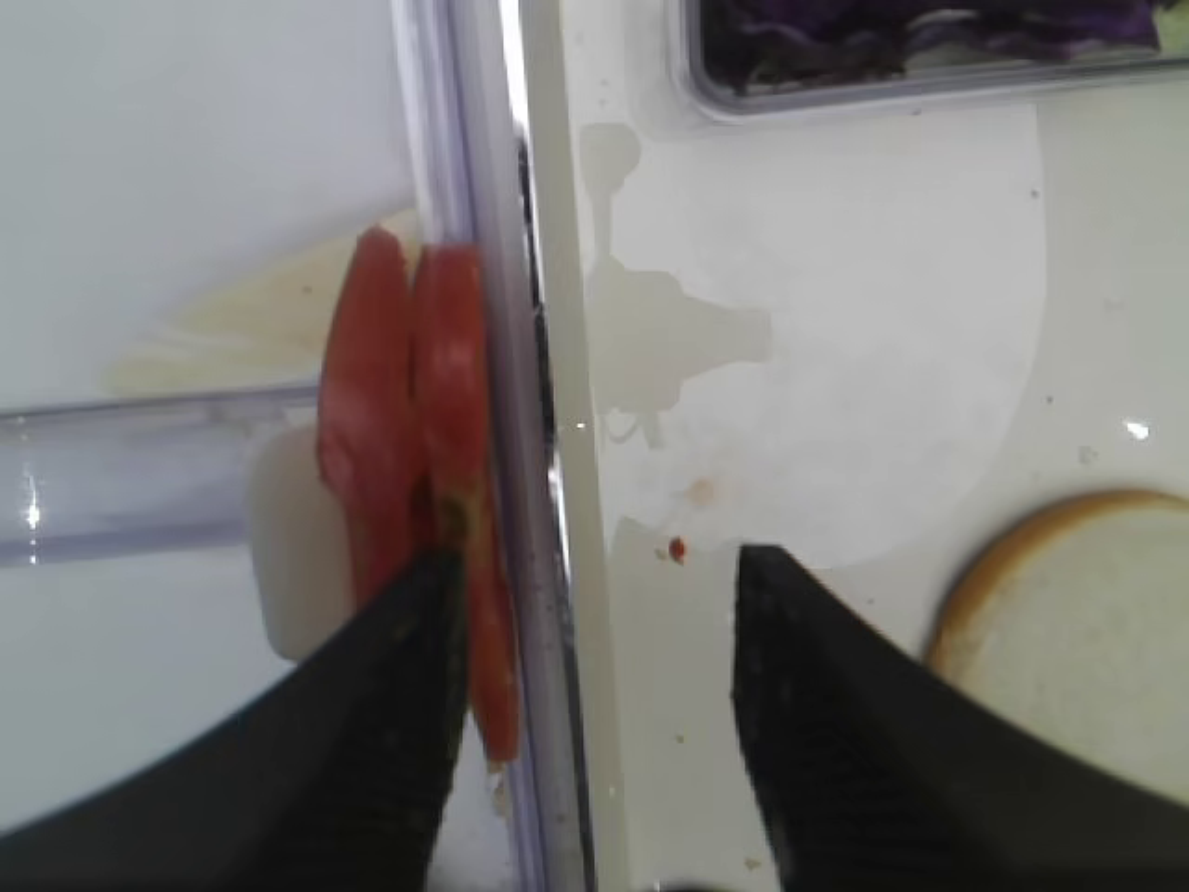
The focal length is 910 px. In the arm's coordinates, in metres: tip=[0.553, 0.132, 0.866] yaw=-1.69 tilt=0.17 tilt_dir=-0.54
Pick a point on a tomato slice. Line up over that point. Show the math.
Tomato slice: at (452, 389)
Going straight down, the gripper lands at: (572, 443)
Offset right in the image ≈ -0.021 m
Offset up in the image ≈ 0.025 m
Image right, in the arm's axes = (cos(yaw), sin(yaw)) = (cos(-1.69), sin(-1.69)) = (-0.119, -0.993)
Image up, in the arm's axes = (-sin(yaw), cos(yaw)) = (0.993, -0.119)
Move = offset right · image right + offset up · image up = -0.021 · (-0.119, -0.993) + 0.025 · (0.993, -0.119) = (0.027, 0.018) m
Goal = tip + move = (0.553, 0.132) + (0.027, 0.018) = (0.580, 0.150) m
Distance to move = √(0.027² + 0.018²) = 0.032 m
Lined up already (within 0.02 m)? 0.032 ≥ 0.02, so no
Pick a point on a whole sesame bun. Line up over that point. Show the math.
Whole sesame bun: at (1063, 630)
Going straight down, the gripper lands at: (572, 443)
Offset right in the image ≈ 0.109 m
Offset up in the image ≈ -0.041 m
Image right, in the arm's axes = (cos(yaw), sin(yaw)) = (cos(-1.69), sin(-1.69)) = (-0.119, -0.993)
Image up, in the arm's axes = (-sin(yaw), cos(yaw)) = (0.993, -0.119)
Move = offset right · image right + offset up · image up = 0.109 · (-0.119, -0.993) + (-0.041) · (0.993, -0.119) = (-0.054, -0.103) m
Goal = tip + move = (0.553, 0.132) + (-0.054, -0.103) = (0.499, 0.029) m
Distance to move = √((-0.054)² + (-0.103)²) = 0.116 m
Lined up already (within 0.02 m)? 0.116 ≥ 0.02, so no
